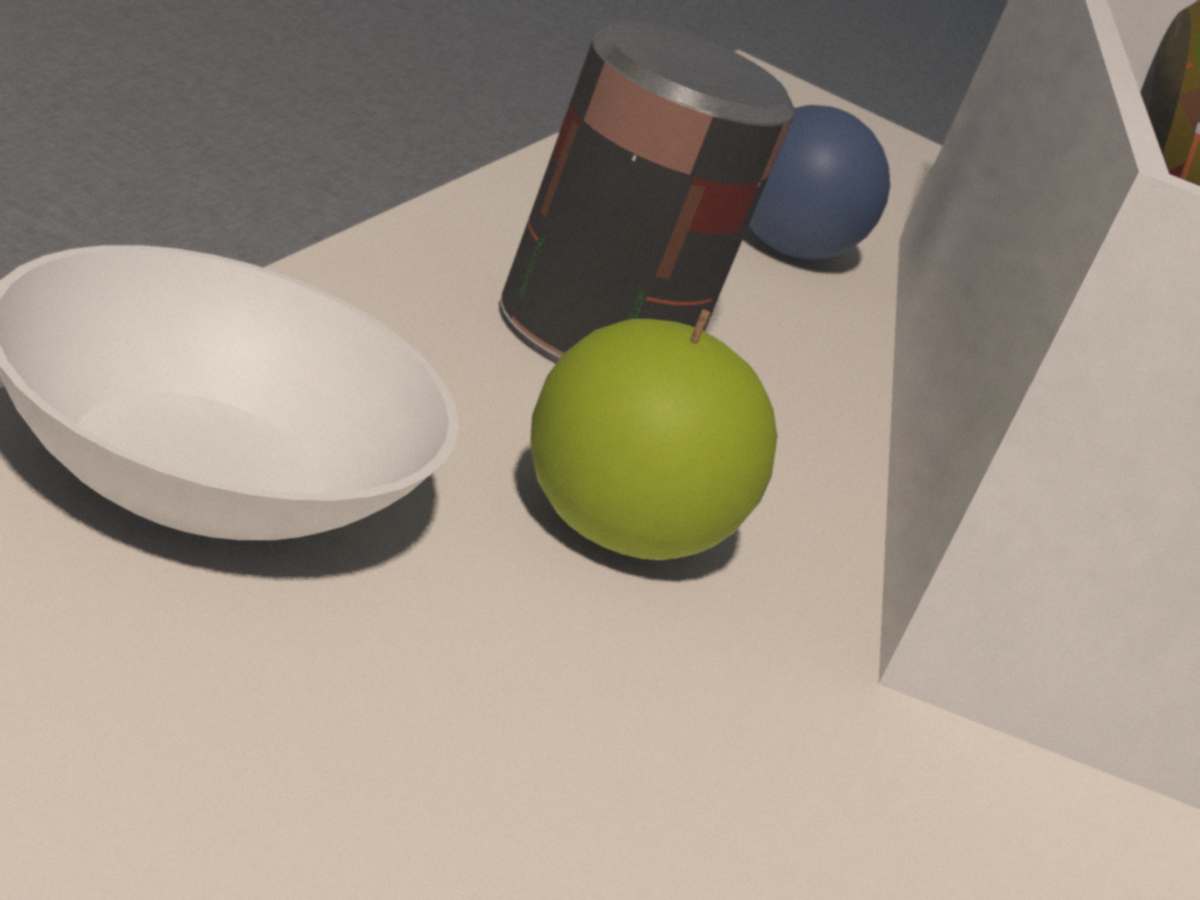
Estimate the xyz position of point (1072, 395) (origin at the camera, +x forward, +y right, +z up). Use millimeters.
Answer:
(539, 129, 15)

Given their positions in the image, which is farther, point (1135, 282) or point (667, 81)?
point (667, 81)

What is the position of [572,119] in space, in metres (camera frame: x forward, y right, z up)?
(0.677, -0.009, 0.113)

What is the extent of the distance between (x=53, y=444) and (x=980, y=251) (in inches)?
13.69

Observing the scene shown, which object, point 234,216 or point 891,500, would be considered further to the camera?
point 234,216

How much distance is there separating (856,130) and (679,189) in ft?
0.669

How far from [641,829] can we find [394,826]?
6.6 centimetres

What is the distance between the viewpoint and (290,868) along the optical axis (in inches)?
17.08

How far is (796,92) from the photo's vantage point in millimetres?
1102

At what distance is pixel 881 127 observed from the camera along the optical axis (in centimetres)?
110.1

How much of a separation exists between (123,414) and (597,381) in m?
0.135

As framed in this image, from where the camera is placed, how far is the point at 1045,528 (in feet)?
1.826

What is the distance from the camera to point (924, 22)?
4.243 metres

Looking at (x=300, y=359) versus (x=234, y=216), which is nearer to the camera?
(x=300, y=359)

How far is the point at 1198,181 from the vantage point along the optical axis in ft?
1.897

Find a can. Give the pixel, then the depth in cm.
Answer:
(645,186), 66.1 cm

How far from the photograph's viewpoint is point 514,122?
9.194ft

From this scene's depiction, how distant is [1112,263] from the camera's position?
0.521 metres
